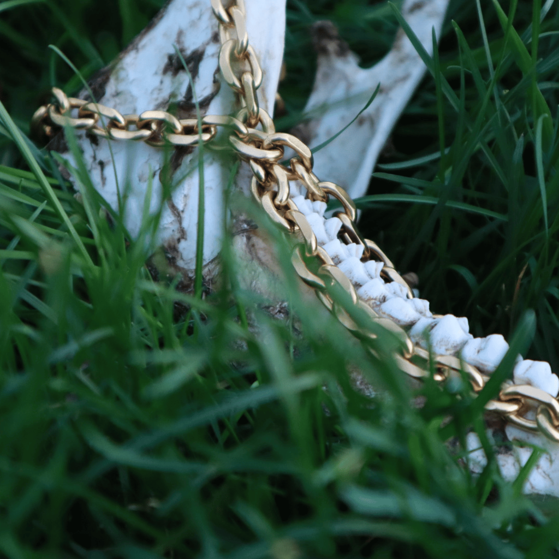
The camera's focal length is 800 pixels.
| the blade of grass seen at <200, 185> camera range (centimetres) | 23.7 |
| depth at point <555, 207> (centimetres) | 28.8 |
| point <555, 207> to the blade of grass seen at <200, 185> straight line (centimetres) | 13.3 |
